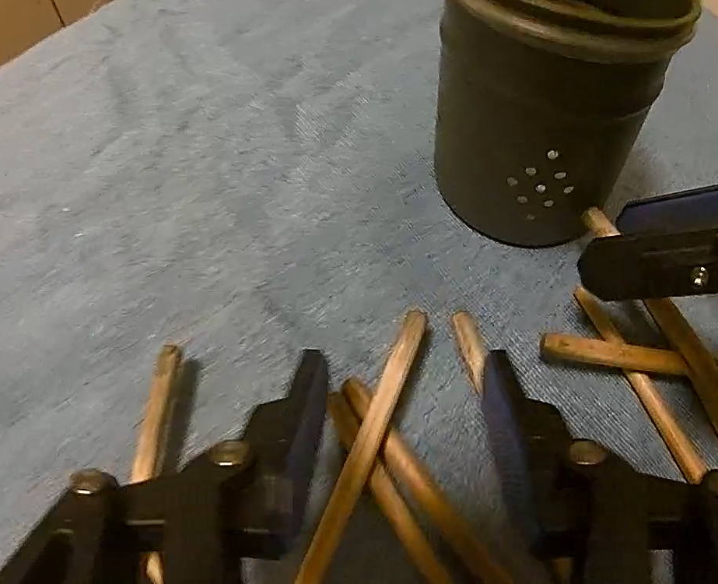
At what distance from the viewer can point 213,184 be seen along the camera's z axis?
197 millimetres

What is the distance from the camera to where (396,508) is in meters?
0.13

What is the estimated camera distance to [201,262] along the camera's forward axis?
17.9cm

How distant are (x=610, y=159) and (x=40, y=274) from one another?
9.17 inches

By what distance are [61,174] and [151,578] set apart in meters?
0.20

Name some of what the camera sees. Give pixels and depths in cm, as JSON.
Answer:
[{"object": "blue cloth", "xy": [106, 190], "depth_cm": 20.2}, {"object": "dark perforated utensil cup", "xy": [549, 96], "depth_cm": 11.1}]

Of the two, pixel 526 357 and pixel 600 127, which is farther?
pixel 526 357

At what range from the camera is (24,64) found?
27.9 cm

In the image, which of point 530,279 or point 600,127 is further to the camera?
point 530,279

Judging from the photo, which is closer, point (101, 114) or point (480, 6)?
point (480, 6)

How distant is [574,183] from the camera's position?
138 mm

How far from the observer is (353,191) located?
7.45 inches

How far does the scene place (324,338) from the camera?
161mm

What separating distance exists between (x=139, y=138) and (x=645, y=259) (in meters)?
0.23

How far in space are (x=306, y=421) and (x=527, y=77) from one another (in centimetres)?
9.9

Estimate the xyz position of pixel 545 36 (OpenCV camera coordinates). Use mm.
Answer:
(42, -58, 92)

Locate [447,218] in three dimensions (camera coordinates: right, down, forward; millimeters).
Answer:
(34, -28, 180)

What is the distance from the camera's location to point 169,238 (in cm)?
18.5
